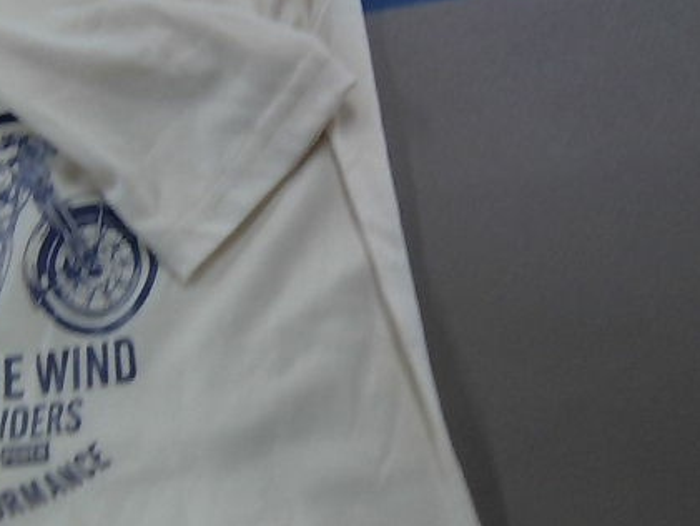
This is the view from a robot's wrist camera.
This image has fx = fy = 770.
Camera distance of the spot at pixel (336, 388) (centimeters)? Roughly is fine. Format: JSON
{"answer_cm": 28}
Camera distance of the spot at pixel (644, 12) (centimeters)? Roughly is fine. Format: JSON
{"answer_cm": 28}
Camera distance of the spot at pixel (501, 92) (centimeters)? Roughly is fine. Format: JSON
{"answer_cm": 29}
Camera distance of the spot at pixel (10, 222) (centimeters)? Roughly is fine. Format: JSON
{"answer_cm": 30}
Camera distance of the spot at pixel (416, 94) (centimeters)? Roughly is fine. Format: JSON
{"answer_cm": 29}
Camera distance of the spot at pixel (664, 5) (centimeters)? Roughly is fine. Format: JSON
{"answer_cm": 28}
